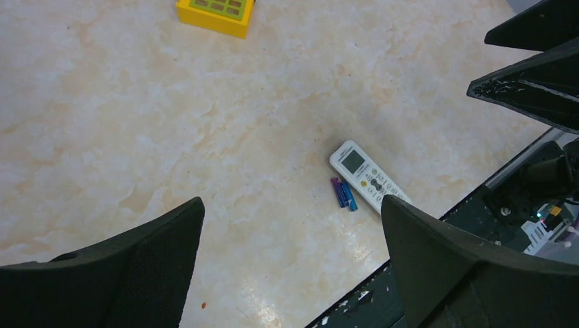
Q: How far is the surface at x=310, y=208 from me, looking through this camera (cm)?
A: 40.5
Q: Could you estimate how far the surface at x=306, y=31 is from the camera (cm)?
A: 47.7
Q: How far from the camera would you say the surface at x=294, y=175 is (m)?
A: 0.411
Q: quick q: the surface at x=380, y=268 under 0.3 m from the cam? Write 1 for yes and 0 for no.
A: 0
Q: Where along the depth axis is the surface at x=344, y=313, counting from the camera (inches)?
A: 14.9
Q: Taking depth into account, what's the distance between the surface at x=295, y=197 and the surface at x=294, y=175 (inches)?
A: 1.2
